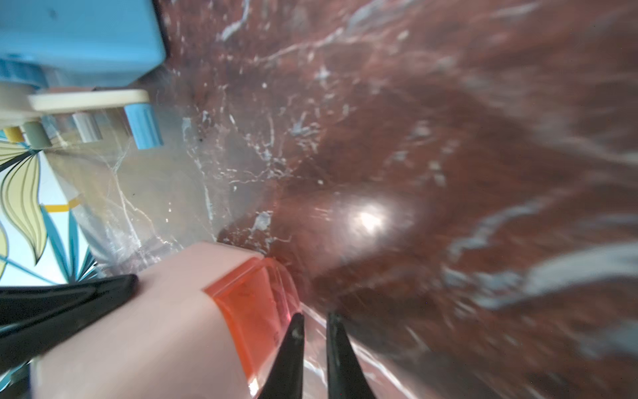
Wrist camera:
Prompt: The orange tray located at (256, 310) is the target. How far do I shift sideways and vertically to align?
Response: left: 2.5 centimetres / up: 0.4 centimetres

